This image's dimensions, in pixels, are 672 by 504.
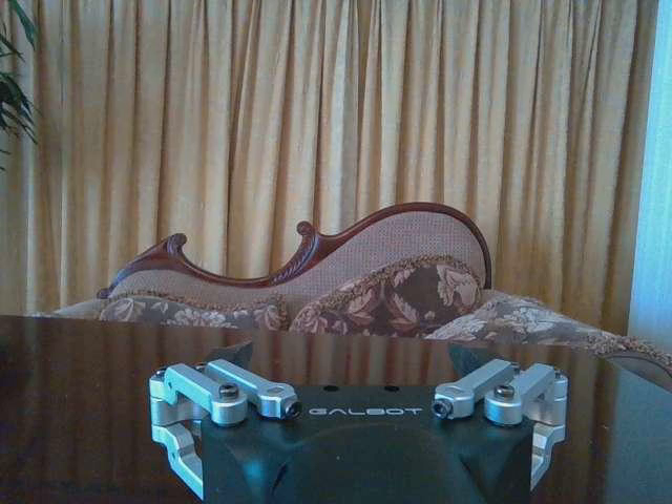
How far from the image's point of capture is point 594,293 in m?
2.31

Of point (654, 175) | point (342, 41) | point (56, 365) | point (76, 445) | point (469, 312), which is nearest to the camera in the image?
point (76, 445)

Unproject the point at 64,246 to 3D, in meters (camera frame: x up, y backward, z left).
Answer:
(0.047, -2.277, 1.490)

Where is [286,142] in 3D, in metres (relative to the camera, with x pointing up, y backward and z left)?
(0.624, -2.282, 0.251)

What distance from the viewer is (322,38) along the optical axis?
7.300 ft

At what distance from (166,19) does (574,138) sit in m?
2.35

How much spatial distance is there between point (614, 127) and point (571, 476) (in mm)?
2556

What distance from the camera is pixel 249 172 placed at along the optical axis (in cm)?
231.3

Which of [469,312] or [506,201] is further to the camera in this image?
[506,201]

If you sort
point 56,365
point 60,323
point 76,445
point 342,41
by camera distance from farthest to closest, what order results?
point 342,41, point 60,323, point 56,365, point 76,445

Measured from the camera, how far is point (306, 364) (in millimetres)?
470

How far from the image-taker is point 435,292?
1483 millimetres

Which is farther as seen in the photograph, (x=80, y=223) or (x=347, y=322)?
(x=80, y=223)

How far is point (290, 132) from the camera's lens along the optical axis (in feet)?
7.47

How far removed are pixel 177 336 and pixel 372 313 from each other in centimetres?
101.5

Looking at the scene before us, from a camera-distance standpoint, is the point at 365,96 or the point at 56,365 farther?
the point at 365,96

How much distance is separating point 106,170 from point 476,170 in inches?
81.49

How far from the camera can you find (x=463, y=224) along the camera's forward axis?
173.6 cm

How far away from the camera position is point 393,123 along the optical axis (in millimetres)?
2261

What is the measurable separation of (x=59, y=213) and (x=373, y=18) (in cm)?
206.3

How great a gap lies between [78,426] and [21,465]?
49 millimetres

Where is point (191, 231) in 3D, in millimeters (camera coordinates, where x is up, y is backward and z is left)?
(132, -2335, 794)

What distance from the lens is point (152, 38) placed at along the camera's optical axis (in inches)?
88.21
